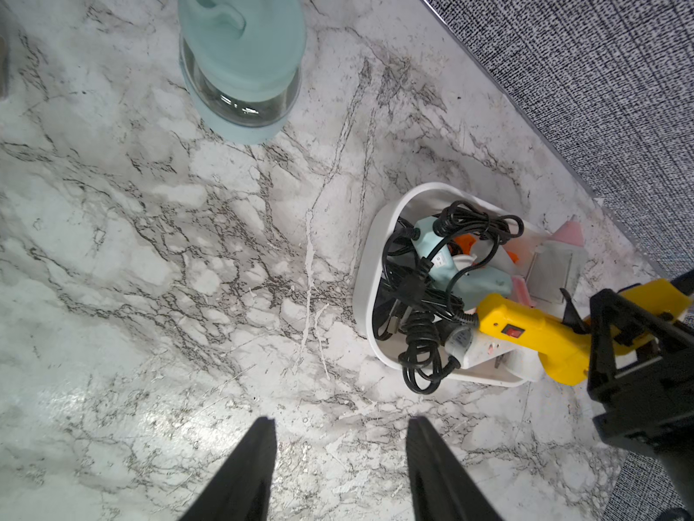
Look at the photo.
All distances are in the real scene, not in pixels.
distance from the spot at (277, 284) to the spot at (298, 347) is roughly 7 centimeters
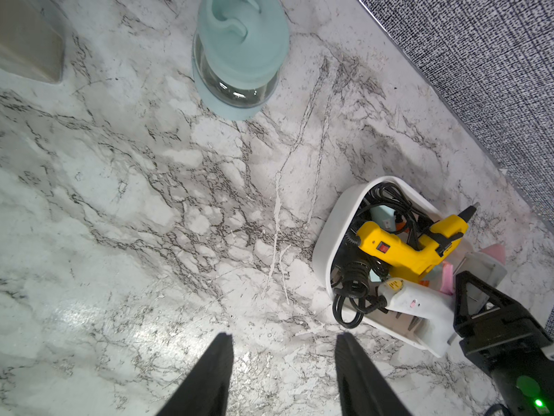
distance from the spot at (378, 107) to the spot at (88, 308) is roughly 42 centimeters
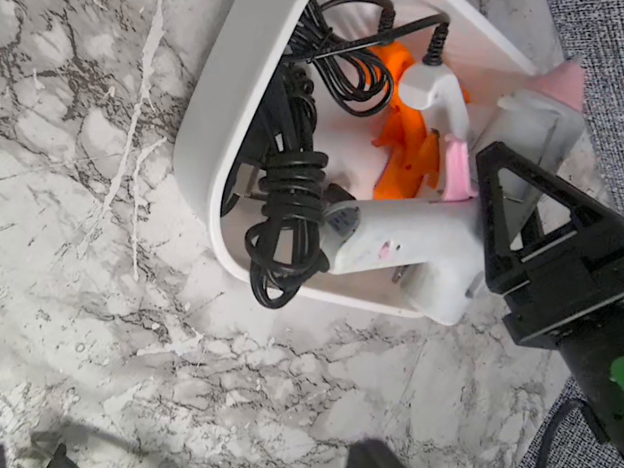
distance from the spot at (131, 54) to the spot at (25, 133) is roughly 6 centimeters
